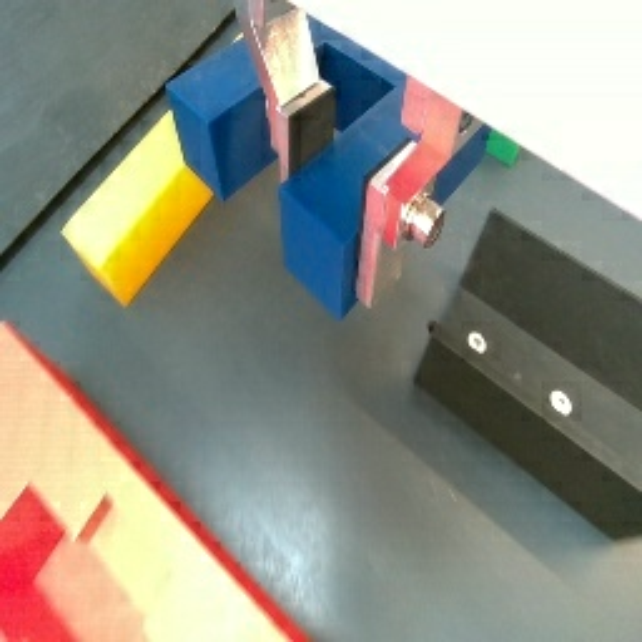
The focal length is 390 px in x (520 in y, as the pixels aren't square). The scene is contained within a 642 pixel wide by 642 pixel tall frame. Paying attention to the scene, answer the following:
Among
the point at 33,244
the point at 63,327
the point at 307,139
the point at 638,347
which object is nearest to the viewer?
the point at 307,139

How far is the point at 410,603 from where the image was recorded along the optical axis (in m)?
0.20

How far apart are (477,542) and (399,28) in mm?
196

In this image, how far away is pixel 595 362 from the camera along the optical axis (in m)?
0.22

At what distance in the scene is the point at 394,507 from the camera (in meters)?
0.21

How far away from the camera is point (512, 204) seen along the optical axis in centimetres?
28.1

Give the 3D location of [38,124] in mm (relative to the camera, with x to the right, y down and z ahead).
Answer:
(-199, -109, 282)

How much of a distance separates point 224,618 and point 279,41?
161 millimetres

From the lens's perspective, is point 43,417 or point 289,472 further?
point 289,472

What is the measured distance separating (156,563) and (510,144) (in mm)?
296

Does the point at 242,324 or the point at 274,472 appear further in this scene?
the point at 242,324

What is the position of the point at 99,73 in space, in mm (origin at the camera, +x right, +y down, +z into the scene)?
(-167, -146, 302)

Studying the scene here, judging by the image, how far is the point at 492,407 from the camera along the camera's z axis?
0.651 ft

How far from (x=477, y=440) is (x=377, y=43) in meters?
0.19

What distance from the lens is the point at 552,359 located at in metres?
0.23

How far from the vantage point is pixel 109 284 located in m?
0.25

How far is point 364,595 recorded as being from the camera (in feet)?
0.65

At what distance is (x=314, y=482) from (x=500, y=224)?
15.7 cm

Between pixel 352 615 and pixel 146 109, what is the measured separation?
1.067 feet

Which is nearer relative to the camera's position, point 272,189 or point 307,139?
point 307,139

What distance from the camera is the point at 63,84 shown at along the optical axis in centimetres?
28.9

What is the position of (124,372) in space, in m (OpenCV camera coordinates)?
(-0.120, 0.023, 0.247)

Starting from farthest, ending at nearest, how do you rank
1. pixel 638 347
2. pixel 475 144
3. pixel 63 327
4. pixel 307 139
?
pixel 63 327 → pixel 638 347 → pixel 475 144 → pixel 307 139
